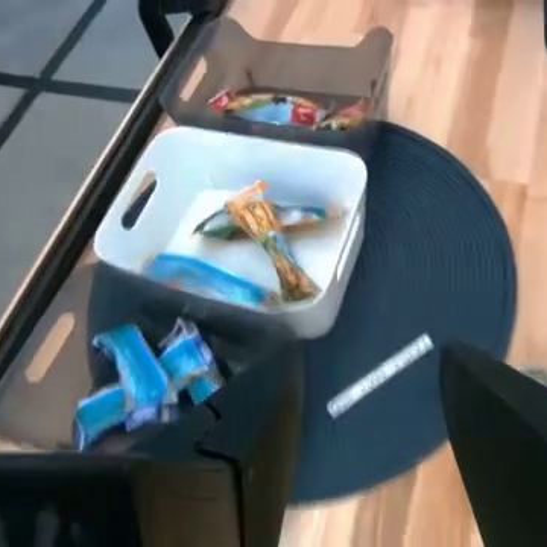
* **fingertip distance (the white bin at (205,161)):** 391mm
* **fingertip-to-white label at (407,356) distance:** 288mm
